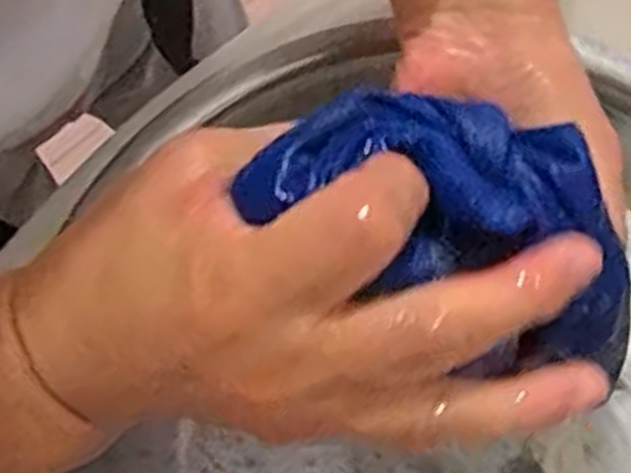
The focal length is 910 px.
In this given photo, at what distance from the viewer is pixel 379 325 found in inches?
9.13

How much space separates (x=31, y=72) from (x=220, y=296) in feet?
0.686

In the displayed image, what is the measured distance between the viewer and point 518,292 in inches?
9.08

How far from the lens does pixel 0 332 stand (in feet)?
0.900

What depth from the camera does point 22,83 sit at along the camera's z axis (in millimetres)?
408

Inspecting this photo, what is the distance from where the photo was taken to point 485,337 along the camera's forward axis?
0.233 m

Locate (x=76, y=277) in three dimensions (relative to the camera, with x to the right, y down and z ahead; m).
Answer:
(-0.063, 0.012, 0.268)

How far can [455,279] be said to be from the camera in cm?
23.2

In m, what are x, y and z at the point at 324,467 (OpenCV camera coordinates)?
(0.007, 0.123, 0.492)

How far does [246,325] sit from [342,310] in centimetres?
2.4

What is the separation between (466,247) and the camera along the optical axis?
237 mm

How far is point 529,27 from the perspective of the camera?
326 mm

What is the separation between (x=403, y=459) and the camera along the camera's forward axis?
0.486 metres

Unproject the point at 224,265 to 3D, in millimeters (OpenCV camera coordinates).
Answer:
(-21, 7, 236)
